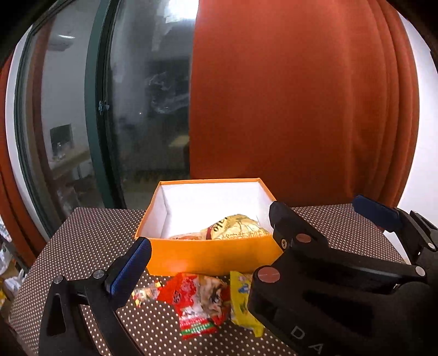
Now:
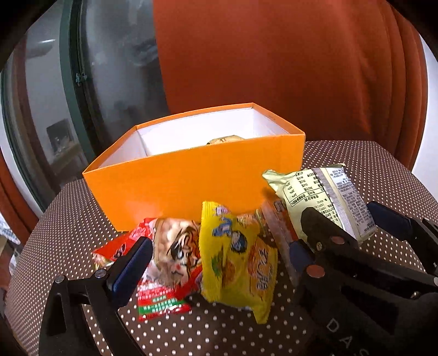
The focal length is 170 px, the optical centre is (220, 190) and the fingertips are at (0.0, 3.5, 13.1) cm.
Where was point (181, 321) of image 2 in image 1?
[210, 337]
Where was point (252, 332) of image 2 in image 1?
[252, 342]
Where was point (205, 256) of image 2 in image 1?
[235, 303]
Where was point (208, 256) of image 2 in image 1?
[237, 303]
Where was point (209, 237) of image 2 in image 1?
[236, 293]
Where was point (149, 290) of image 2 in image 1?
[188, 319]
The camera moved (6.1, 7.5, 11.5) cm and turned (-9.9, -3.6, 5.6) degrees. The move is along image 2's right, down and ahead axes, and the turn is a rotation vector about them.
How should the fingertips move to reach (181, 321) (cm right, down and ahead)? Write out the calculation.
Match in image 1: (210, 337)
Lens distortion: too large to triangulate
Depth by eye ≈ 13.5 cm
Right of the camera ≈ -4.1 cm
Down from the camera ≈ 13.7 cm
From the fingertips = (right, down, depth) − fingertips = (-4.1, 13.7, 13.5) − (0.0, 3.5, 13.1) = (-4.1, 10.2, 0.4) cm
Would closing now pinch that exact spot? no
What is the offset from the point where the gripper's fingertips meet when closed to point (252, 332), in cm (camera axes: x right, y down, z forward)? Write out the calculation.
Match in image 1: (252, 342)
Lens distortion: too large to triangulate
Depth by eye ≈ 12.0 cm
Right of the camera ≈ 3.1 cm
Down from the camera ≈ 13.7 cm
From the fingertips = (right, down, depth) − fingertips = (3.1, 13.7, 12.0) − (0.0, 3.5, 13.1) = (3.1, 10.2, -1.1) cm
Would closing now pinch that exact spot? no
